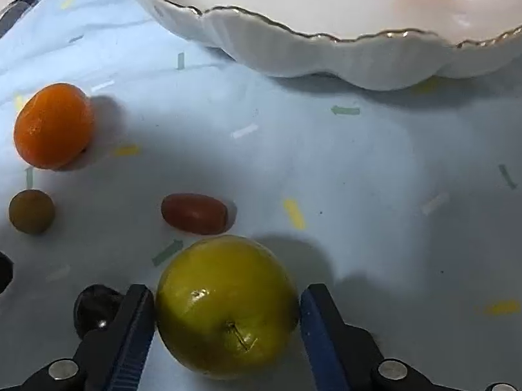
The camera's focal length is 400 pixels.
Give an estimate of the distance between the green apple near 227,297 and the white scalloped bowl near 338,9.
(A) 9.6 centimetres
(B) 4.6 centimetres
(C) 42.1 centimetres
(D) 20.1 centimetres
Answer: (D) 20.1 centimetres
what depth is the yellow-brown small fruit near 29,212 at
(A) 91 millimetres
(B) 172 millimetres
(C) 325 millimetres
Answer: (B) 172 millimetres
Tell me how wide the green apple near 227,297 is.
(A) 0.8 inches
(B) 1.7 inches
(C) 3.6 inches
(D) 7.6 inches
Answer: (B) 1.7 inches
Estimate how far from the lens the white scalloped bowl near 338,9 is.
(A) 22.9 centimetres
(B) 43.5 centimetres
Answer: (A) 22.9 centimetres
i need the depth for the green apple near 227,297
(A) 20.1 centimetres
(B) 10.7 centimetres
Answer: (B) 10.7 centimetres
